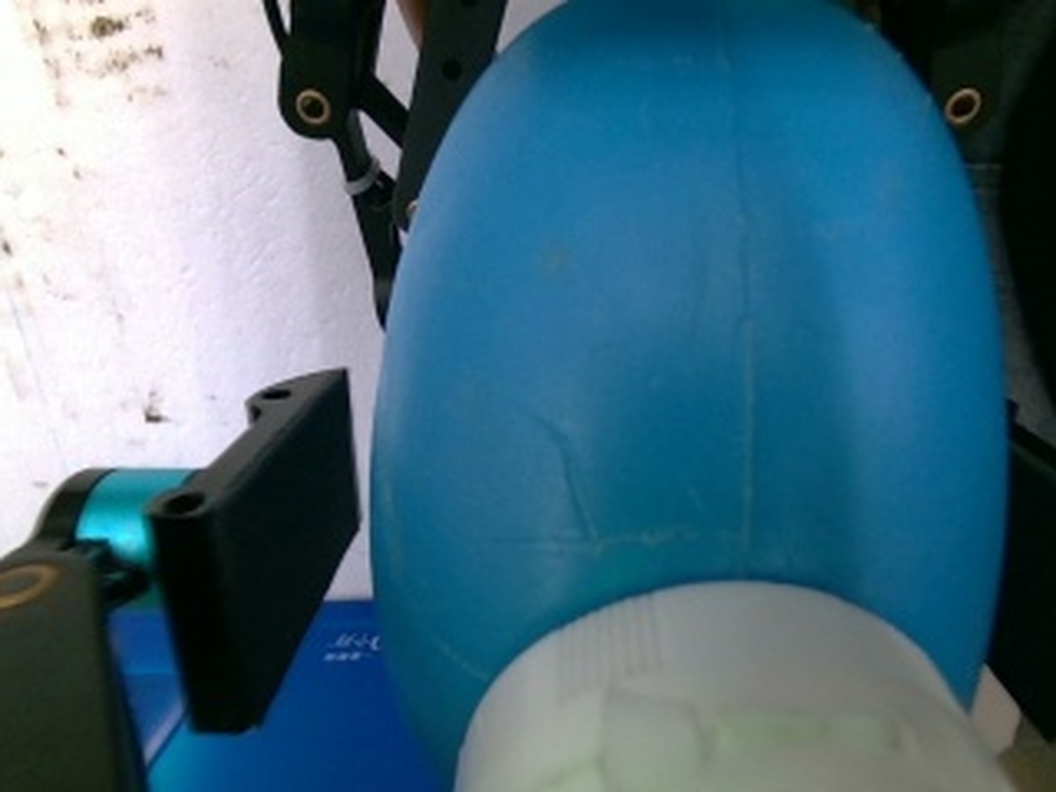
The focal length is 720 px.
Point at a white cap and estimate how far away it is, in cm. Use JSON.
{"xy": [730, 694], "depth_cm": 4.8}
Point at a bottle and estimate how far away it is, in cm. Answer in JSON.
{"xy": [697, 371], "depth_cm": 6.0}
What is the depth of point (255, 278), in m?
0.257
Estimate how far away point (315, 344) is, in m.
0.265
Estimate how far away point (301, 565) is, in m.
0.093
